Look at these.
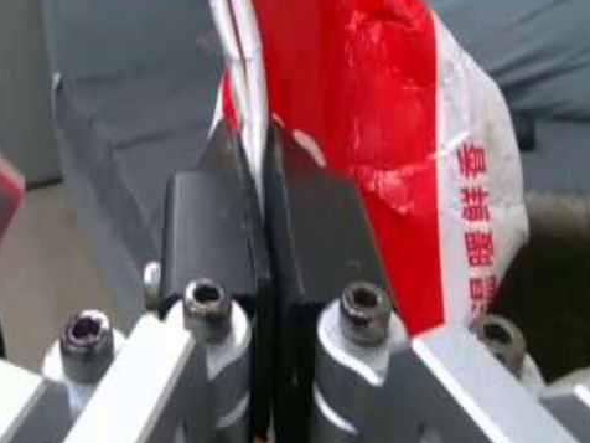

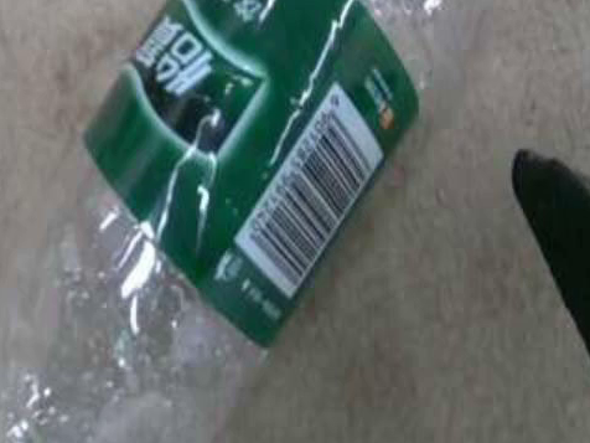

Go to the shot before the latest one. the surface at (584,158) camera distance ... 77.5 centimetres.
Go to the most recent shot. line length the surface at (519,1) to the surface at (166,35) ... 11.4 centimetres.
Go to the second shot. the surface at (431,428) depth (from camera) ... 17.8 centimetres.
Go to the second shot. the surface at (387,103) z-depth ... 13.6 centimetres.
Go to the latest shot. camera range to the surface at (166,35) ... 12.9 centimetres.
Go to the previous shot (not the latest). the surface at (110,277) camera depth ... 100.7 centimetres.
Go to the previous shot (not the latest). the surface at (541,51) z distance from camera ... 88.7 centimetres.
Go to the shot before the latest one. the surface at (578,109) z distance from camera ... 88.0 centimetres.
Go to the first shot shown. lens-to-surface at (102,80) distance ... 124.3 centimetres.
